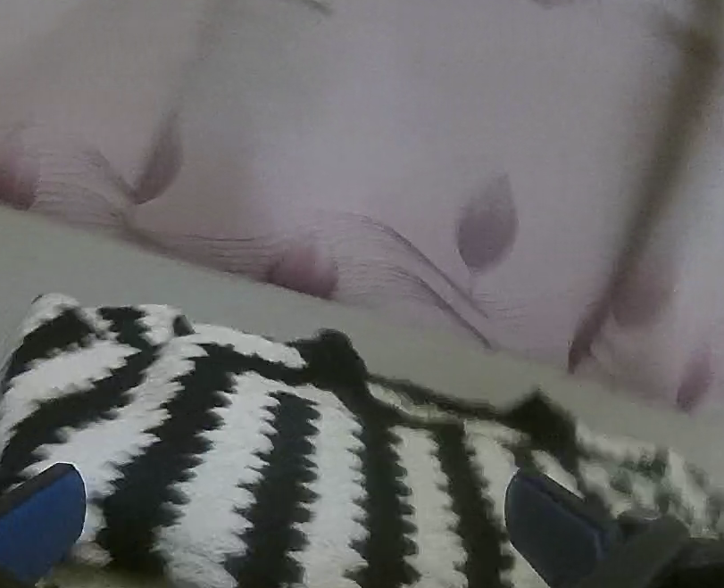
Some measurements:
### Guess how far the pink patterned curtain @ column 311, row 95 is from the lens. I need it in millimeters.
483

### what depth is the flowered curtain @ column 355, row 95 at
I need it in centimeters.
49.2

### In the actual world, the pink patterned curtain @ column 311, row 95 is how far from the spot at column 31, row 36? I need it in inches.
8.9

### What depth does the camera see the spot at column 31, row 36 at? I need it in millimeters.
443

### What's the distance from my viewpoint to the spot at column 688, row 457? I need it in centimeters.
51.5

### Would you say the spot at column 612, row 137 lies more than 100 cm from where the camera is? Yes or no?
no

